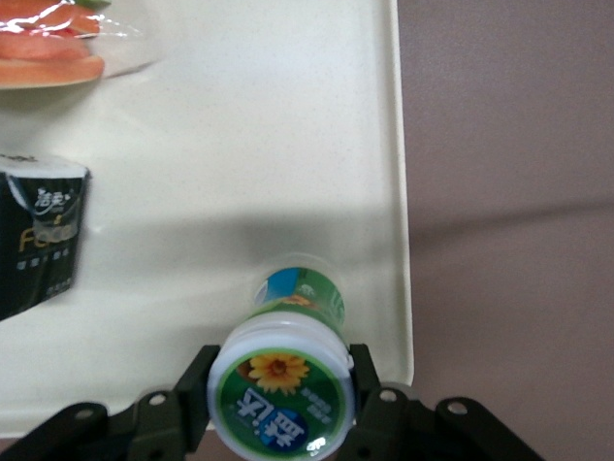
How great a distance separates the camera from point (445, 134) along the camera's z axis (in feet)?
0.623

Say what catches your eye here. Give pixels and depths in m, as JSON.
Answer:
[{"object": "cream-beige tray", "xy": [239, 142], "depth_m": 0.197}, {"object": "green gum", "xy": [282, 390], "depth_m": 0.131}]

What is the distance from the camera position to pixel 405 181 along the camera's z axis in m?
0.194

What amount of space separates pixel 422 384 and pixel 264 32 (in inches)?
8.32

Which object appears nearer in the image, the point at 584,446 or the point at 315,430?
the point at 315,430

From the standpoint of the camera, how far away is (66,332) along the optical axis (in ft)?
0.743

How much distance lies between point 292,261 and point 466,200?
98 mm

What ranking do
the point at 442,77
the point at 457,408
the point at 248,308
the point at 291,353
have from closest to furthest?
the point at 457,408 → the point at 291,353 → the point at 442,77 → the point at 248,308

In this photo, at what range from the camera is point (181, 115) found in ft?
0.644

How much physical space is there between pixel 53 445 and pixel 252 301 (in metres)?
0.129

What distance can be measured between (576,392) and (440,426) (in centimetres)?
16.9

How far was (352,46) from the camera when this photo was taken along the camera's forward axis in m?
0.183

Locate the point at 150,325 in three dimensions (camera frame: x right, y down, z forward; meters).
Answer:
(-0.092, 0.056, 0.221)

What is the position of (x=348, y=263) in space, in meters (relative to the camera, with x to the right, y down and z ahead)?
(0.023, 0.018, 0.204)

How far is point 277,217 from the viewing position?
203 millimetres

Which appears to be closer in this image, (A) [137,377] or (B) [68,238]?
(B) [68,238]

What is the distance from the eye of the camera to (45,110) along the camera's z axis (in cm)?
20.0

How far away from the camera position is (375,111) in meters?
0.188
